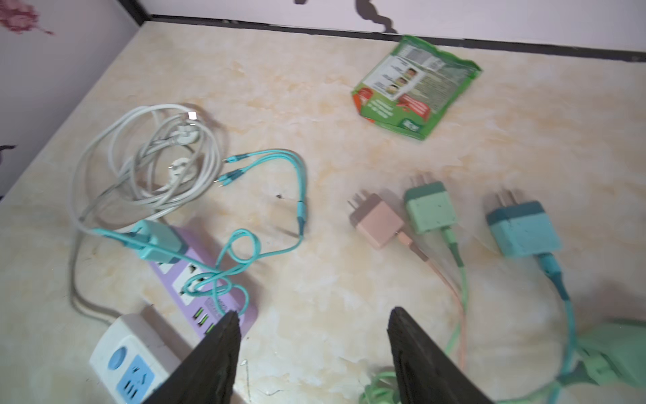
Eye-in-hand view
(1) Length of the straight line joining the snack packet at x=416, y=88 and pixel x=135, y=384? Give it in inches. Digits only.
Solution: 18.3
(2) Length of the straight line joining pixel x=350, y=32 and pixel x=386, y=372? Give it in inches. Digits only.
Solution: 19.0
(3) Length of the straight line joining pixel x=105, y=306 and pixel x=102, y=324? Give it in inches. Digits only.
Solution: 0.8
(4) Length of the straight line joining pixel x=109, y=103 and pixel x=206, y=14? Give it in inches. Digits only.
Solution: 11.1
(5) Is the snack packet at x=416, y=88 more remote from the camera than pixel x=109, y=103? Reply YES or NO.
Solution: NO
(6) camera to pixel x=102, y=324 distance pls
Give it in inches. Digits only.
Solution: 11.6
